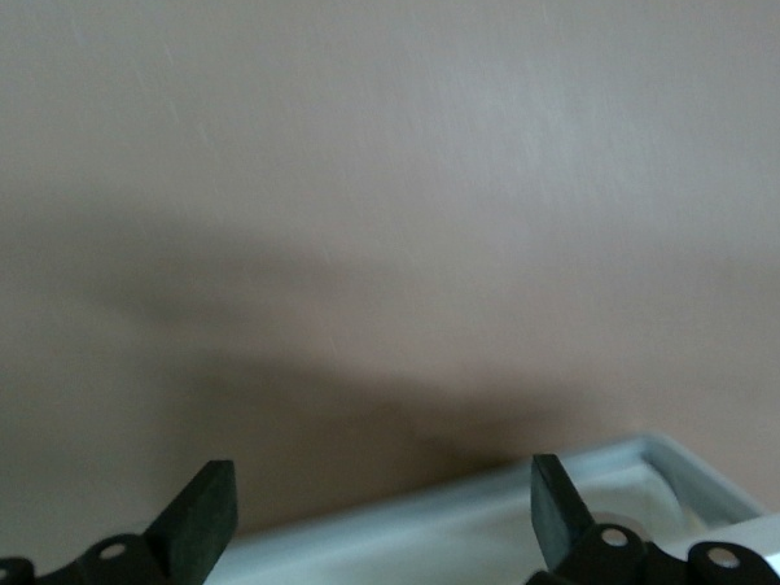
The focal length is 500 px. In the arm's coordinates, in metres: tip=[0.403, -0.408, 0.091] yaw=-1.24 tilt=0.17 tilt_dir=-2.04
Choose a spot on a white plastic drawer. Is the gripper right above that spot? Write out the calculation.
White plastic drawer: pixel (622, 500)
Going straight down, the gripper lands at: (375, 358)
Offset right in the picture ~ 0.122 m
Offset up in the picture ~ -0.070 m
Picture right, in the arm's axes = (cos(yaw), sin(yaw)) = (cos(-1.24), sin(-1.24)) = (0.325, -0.946)
Picture up, in the arm's axes = (-sin(yaw), cos(yaw)) = (0.946, 0.325)
Move = offset right * picture right + offset up * picture up = 0.122 * (0.325, -0.946) + (-0.070) * (0.946, 0.325) = (-0.027, -0.138) m
Goal = tip + move = (0.403, -0.408) + (-0.027, -0.138) = (0.376, -0.546) m
Length of the move = sqrt((-0.027)**2 + (-0.138)**2) = 0.141 m
Lined up (within 0.02 m)? 0.141 >= 0.02, so no
